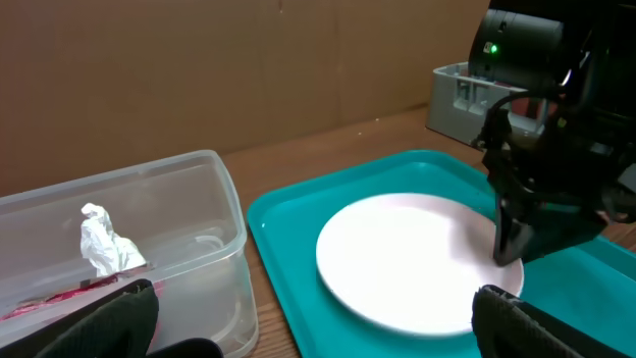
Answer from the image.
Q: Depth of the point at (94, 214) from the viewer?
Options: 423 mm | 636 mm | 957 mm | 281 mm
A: 281 mm
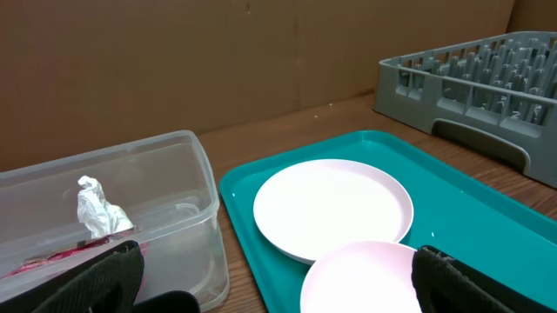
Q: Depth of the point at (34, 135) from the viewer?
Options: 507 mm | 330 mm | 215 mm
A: 507 mm
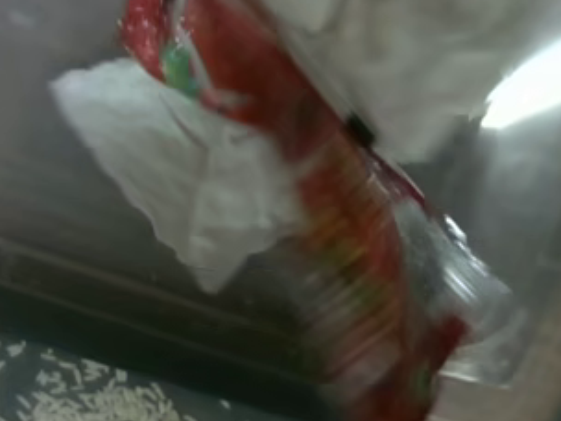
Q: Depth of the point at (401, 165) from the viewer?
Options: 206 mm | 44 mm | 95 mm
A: 206 mm
